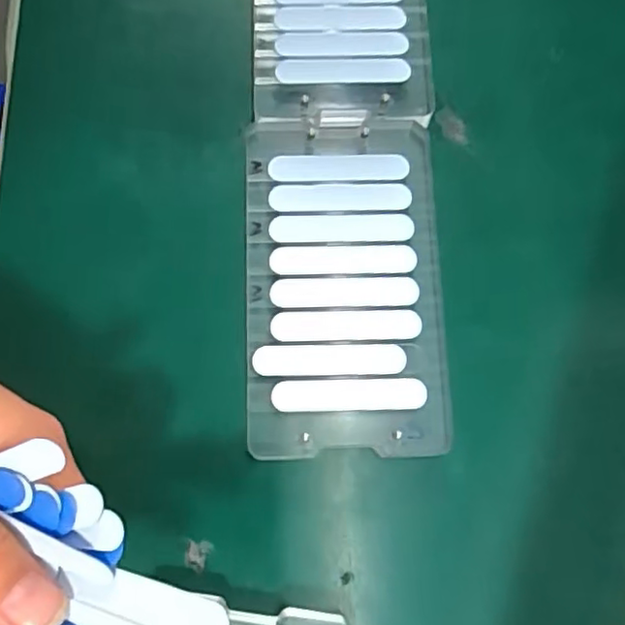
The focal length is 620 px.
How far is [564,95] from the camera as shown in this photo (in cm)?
25.4

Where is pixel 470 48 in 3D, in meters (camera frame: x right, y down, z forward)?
(0.065, -0.109, 0.261)

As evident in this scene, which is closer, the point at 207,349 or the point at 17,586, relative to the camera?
the point at 17,586

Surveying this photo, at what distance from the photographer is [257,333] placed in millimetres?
212

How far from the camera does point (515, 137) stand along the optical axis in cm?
24.9

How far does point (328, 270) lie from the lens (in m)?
0.220

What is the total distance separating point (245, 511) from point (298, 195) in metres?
0.112

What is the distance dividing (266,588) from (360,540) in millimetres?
34

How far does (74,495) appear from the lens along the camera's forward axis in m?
0.151

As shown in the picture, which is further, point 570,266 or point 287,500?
point 570,266

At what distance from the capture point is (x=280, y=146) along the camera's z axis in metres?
0.233

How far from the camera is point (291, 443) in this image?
20.8 centimetres

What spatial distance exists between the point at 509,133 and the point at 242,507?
0.174 m

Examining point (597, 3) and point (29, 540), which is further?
point (597, 3)

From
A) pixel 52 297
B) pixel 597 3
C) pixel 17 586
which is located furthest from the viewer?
pixel 597 3

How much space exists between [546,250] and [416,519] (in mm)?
113

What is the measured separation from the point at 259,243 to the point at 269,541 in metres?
0.101

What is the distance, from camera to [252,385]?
0.683 feet

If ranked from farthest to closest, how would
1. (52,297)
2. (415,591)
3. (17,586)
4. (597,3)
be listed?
(597,3) > (52,297) > (415,591) > (17,586)

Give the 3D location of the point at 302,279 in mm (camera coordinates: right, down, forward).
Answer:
(-4, -11, 218)

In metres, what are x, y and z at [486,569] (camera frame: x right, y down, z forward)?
(0.057, 0.084, 0.204)

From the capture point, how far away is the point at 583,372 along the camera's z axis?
0.231 meters

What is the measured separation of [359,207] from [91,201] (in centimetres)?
10.2
